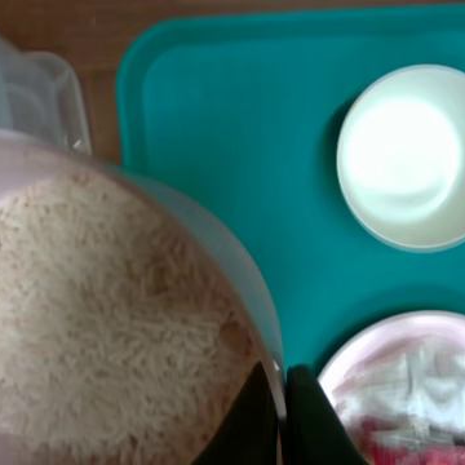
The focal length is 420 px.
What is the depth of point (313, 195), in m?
0.319
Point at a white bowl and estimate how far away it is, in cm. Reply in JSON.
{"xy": [426, 149], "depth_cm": 31.6}
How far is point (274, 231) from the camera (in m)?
0.320
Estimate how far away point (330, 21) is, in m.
0.299
